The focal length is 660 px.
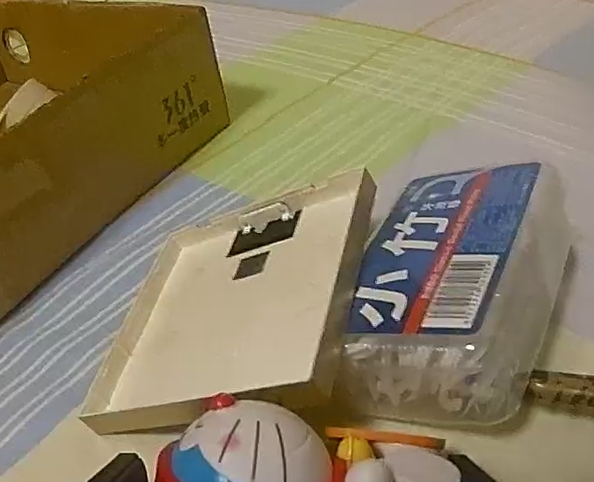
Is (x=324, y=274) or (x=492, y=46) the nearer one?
(x=324, y=274)

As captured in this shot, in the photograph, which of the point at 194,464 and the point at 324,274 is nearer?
the point at 194,464

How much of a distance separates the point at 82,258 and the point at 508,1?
323mm

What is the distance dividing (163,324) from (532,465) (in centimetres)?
12.8

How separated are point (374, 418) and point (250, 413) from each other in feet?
0.181

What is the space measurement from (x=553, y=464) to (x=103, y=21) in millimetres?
298

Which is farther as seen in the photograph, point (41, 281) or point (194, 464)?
point (41, 281)

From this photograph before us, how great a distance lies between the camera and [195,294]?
22.4 cm

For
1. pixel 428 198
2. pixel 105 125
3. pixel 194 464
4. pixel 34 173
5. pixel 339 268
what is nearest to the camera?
pixel 194 464

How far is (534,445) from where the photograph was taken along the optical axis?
16.8cm

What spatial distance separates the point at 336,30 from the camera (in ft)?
1.308

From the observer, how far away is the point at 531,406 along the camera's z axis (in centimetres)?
17.7

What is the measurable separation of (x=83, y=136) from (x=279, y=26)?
8.16 inches

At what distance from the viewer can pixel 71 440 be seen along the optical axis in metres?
0.192

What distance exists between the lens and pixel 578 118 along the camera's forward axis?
0.291 metres

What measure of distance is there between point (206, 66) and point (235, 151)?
42 millimetres

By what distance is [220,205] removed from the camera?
274mm

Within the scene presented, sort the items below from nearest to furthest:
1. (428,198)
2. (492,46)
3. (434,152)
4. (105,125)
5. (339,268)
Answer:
(339,268), (428,198), (105,125), (434,152), (492,46)

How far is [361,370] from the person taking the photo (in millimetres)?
164

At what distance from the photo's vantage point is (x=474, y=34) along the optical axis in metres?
0.372

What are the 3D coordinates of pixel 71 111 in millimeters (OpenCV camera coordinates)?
(-85, -51, 238)

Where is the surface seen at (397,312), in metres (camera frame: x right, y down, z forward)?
(0.025, 0.018, 0.165)

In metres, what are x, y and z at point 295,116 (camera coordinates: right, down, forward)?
(-0.001, -0.062, 0.322)
